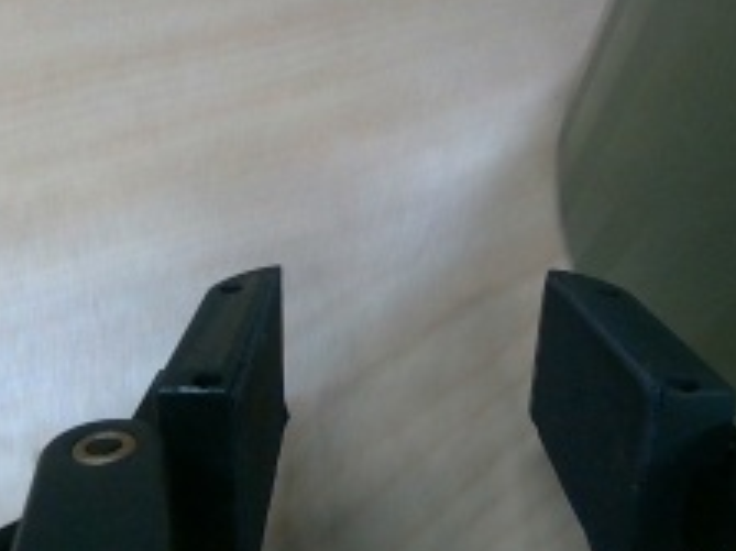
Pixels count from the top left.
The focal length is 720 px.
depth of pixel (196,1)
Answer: ~16 cm
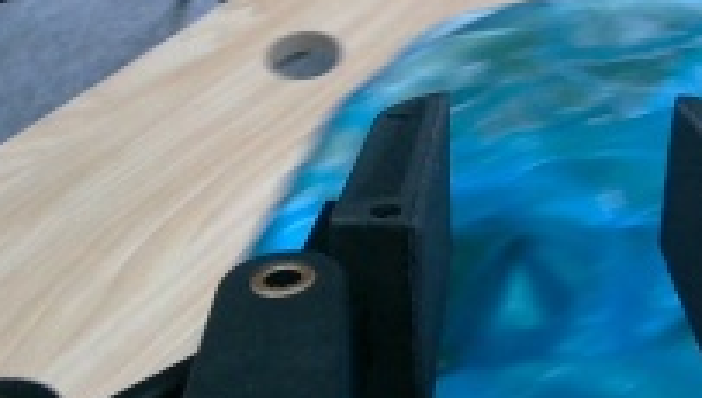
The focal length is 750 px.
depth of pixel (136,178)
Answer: ~45 cm
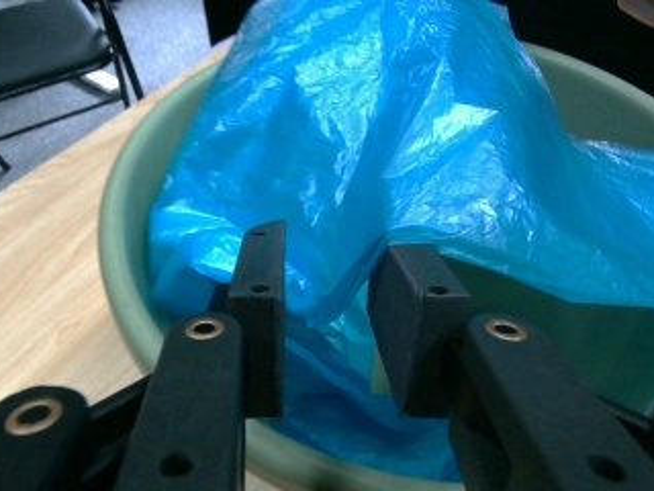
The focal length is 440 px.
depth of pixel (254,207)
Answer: ~12 cm
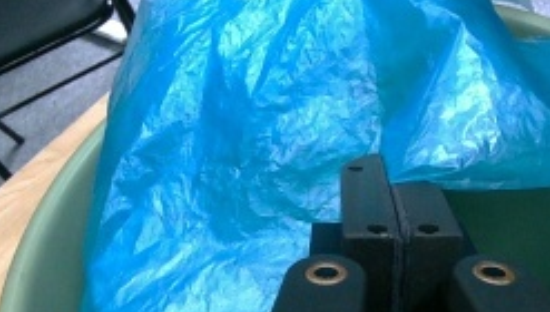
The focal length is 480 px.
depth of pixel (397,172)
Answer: ~10 cm
